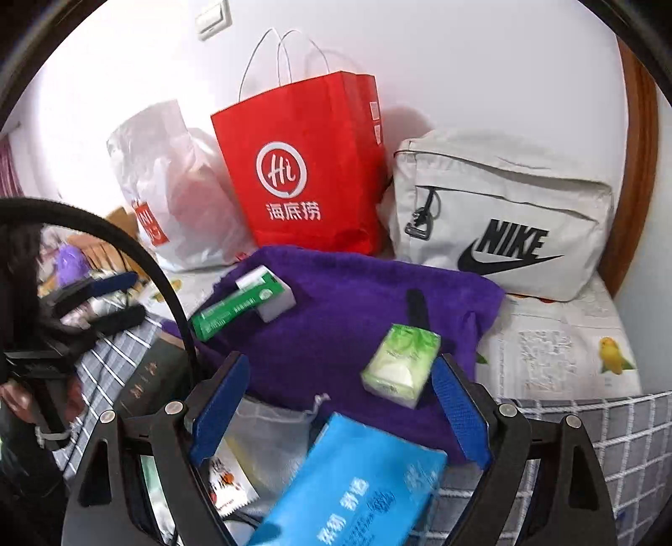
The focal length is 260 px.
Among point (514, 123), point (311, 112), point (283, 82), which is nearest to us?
point (311, 112)

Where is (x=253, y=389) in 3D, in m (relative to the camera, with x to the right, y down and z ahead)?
(-0.085, 0.099, 0.225)

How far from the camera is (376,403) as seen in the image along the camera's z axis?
0.218m

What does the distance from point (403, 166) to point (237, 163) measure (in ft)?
0.815

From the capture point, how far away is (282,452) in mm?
180

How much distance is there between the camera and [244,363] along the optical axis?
0.105 m

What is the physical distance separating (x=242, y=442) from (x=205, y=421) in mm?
154

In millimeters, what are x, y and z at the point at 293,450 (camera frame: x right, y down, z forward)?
(-40, 137, 182)

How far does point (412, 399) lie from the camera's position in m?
0.195

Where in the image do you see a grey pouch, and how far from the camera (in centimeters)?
(504,219), 25.0 centimeters

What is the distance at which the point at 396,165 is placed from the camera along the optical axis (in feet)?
1.026

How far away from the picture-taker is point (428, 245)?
0.996 feet

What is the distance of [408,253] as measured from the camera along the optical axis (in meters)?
0.326

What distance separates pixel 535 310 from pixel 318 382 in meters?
0.285

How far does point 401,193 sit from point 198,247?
1.160 ft

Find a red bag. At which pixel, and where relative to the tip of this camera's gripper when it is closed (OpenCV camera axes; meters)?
[307,168], offset (-0.046, -0.190, 0.183)

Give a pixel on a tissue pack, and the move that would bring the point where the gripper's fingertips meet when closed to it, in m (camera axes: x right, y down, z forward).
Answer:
[399, 361], offset (0.051, 0.032, 0.093)

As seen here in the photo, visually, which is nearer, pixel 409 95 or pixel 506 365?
pixel 506 365

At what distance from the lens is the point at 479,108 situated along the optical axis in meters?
0.297
